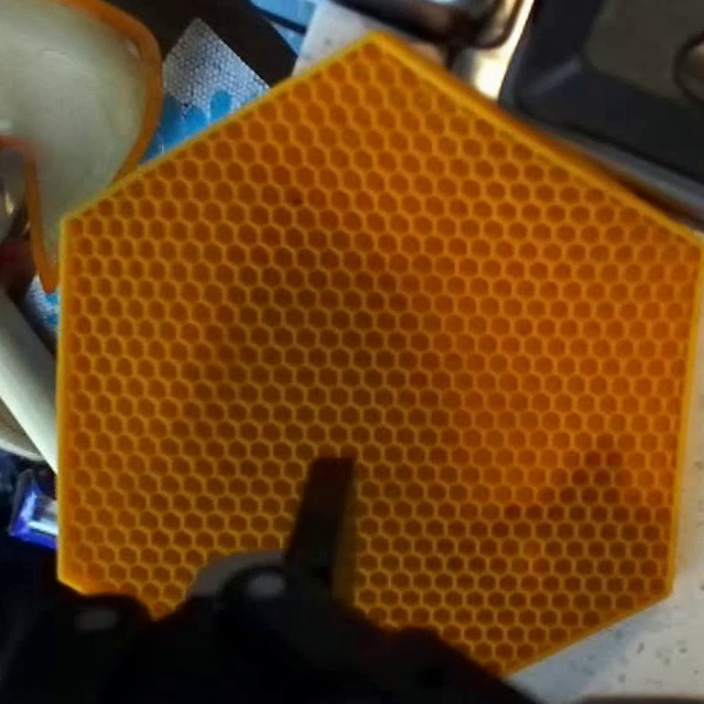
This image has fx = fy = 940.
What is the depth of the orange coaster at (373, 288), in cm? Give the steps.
Real span: about 16.4 cm
Opposite edges: (61, 318), (688, 376)
Apparent span = sqrt((688 - 61)^2 + (376 - 318)^2) = 630 px
Distance = focal length * real span / apparent span = 940 * 16.4 / 630 = 24.5 cm
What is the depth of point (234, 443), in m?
0.245
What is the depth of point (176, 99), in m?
0.747
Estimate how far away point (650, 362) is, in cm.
24.2
